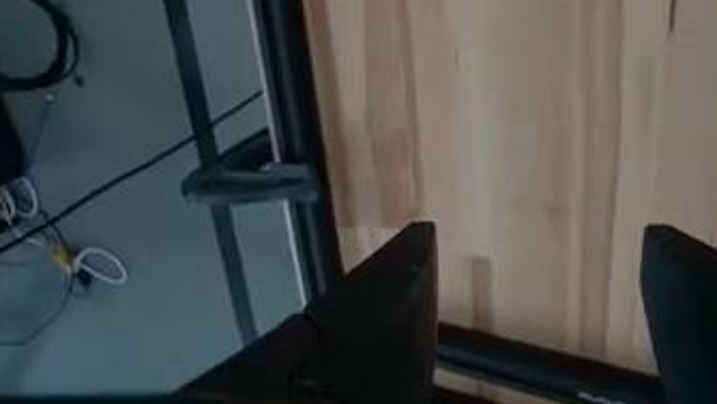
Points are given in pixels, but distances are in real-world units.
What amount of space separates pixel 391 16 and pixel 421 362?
29.6cm

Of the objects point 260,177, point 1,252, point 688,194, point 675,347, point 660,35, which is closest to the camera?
point 675,347

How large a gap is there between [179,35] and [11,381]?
191.3cm

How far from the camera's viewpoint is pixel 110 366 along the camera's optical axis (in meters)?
2.538

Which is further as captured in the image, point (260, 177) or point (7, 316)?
point (7, 316)

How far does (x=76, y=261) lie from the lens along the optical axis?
7.690ft

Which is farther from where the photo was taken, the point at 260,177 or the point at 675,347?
the point at 260,177

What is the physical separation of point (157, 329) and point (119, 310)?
0.158 meters

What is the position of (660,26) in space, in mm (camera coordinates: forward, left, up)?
(286, -133, 77)

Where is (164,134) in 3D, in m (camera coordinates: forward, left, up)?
(1.855, 0.481, 0.177)

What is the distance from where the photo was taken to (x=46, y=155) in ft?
7.150

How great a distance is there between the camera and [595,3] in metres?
0.298

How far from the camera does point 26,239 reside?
8.023 ft

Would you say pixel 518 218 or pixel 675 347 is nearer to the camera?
pixel 675 347

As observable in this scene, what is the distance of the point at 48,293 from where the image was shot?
8.289ft

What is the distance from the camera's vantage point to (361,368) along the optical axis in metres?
0.065

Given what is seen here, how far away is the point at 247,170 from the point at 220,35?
4.030ft

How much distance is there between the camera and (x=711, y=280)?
0.079 metres

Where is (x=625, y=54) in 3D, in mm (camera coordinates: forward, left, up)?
(300, -122, 67)

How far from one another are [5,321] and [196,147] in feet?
4.664

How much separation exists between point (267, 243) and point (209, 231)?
19.3cm

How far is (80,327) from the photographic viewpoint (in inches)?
99.25

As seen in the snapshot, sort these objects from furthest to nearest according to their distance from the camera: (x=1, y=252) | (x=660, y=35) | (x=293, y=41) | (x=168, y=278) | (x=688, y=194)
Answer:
1. (x=1, y=252)
2. (x=168, y=278)
3. (x=293, y=41)
4. (x=688, y=194)
5. (x=660, y=35)
